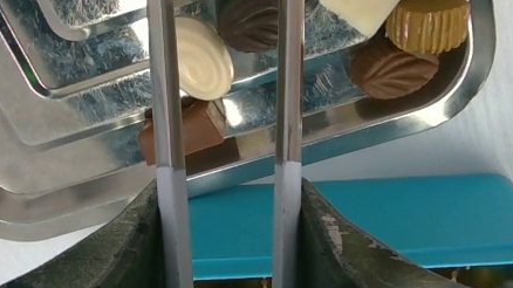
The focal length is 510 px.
(1) How wide must the gripper open to fit around the rounded chocolate at (389, 70)? Use cm. No need to be exact. Number only.
Solution: 2
(2) how long is the rounded chocolate at (389, 70) actually, not in the image
Use cm. No need to be exact. Number only.
Solution: 3
(3) Range to the tray at (11, 103)? Use cm. No need to be exact. Number only.
Solution: 23
(4) How far does the camera sit from the rounded chocolate at (389, 70)? Use cm. No need to be exact. Number only.
Solution: 21
(5) How far is the rounded chocolate at (389, 70) to the tray at (11, 103)? Use cm. No need to be exact. Number only.
Solution: 17
